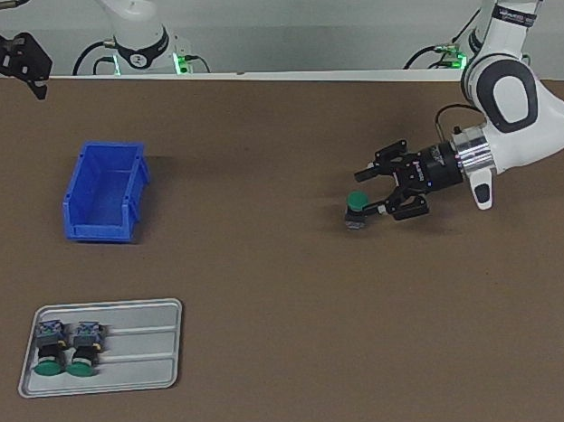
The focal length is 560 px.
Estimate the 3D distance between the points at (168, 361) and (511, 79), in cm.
67.6
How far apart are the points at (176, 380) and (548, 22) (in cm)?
171.4
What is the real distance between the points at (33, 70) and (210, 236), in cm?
43.2
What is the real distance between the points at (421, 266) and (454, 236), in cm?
9.1
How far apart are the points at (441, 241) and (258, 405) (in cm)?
42.6
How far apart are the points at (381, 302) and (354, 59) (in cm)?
126.7
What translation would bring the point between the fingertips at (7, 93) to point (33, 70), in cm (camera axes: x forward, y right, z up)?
-6.1, 6.6, 1.8
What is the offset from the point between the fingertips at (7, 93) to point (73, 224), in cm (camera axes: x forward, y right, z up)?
23.4, -1.5, -18.8
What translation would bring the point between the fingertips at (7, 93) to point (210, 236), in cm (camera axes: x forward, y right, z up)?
27.3, 21.5, -21.2
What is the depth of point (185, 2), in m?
1.787
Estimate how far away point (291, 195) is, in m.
1.062
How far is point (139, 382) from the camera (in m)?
0.851
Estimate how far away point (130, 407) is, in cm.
83.2
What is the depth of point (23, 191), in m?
1.056
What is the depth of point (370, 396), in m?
0.850
